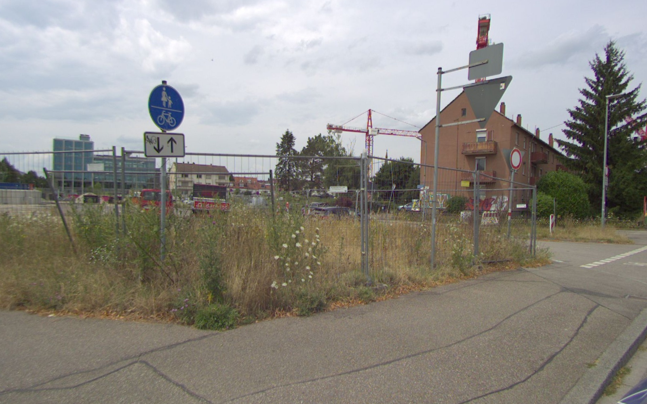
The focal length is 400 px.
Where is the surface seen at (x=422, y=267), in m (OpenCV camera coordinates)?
(1.71, 1.10, 6.98)

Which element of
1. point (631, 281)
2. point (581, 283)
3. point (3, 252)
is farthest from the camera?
point (631, 281)

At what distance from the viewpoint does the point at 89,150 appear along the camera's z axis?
5641 mm

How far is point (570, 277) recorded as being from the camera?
790 centimetres

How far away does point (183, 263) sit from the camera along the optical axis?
515 centimetres

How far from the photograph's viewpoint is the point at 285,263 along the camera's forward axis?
6.19m

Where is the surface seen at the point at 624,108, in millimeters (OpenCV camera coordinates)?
(32267, -9674, 44468)

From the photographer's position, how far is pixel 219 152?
568 centimetres

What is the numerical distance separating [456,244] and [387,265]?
1850 millimetres

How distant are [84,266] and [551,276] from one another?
8050mm

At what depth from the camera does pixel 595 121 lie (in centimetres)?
4337

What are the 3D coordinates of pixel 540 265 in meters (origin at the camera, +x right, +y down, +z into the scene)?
(5.04, 1.42, 9.52)

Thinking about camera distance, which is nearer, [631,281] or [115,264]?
[115,264]

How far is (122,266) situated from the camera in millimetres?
5359

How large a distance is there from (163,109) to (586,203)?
44.2 m

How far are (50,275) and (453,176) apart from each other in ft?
138

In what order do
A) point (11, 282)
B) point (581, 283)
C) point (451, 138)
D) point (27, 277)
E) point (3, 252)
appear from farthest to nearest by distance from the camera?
point (451, 138) > point (581, 283) > point (3, 252) > point (27, 277) > point (11, 282)

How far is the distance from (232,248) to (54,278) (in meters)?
2.35

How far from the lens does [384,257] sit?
712 centimetres

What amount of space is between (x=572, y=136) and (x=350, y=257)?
165 ft

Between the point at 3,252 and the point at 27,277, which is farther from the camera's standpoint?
the point at 3,252

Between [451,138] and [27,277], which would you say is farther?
[451,138]

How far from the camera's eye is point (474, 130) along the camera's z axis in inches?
1660
